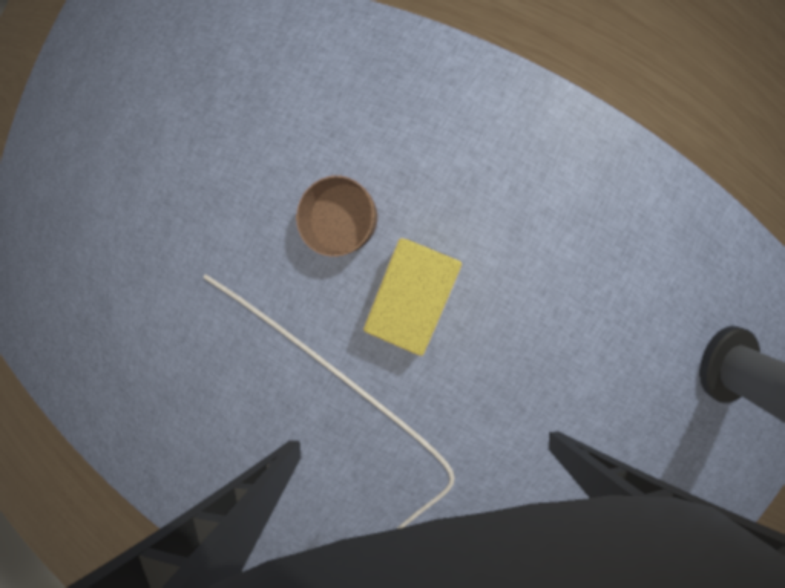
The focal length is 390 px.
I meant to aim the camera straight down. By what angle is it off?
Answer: roughly 12°
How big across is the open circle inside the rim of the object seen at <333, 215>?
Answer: roughly 3 inches
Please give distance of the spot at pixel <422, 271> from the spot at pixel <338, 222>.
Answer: roughly 4 inches
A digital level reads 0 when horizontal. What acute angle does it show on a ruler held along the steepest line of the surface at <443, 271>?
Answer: roughly 0°
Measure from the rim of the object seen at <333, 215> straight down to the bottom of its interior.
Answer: roughly 1 inch
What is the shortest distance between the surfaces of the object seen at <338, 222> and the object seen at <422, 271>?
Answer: roughly 1 inch
